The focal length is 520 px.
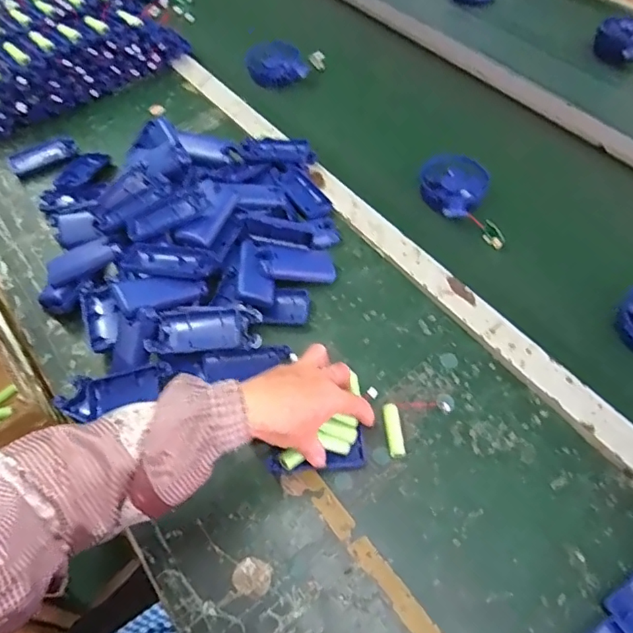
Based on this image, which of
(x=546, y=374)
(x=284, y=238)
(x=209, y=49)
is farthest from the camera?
(x=209, y=49)

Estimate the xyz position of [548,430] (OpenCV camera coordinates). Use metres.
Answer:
(0.227, 0.112, 0.514)

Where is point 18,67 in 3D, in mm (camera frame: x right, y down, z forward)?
(-438, -367, 770)

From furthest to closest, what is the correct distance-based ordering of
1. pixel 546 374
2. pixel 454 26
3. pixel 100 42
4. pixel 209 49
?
1. pixel 209 49
2. pixel 454 26
3. pixel 100 42
4. pixel 546 374

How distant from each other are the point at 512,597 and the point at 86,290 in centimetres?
53.0

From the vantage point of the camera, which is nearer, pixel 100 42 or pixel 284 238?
pixel 284 238

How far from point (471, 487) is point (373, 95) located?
808 mm

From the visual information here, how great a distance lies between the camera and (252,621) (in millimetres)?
438

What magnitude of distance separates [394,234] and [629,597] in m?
0.44

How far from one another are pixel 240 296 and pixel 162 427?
0.694ft

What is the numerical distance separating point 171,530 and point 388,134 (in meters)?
0.86

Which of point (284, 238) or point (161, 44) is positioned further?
point (161, 44)

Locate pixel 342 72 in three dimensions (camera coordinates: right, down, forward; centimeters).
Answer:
(5.2, -48.7, 104.6)

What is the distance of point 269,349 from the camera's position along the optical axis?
1.842 feet

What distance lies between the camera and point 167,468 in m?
0.39

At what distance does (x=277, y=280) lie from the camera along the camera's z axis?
596 millimetres

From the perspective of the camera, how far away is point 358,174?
1112 millimetres

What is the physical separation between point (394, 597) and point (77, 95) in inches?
33.02

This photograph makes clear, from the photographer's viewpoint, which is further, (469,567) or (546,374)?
(546,374)

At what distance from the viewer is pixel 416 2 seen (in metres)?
1.13

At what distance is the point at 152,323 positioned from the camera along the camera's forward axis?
537 mm

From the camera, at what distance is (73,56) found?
0.81 meters

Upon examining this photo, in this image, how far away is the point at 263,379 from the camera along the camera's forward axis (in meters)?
0.44
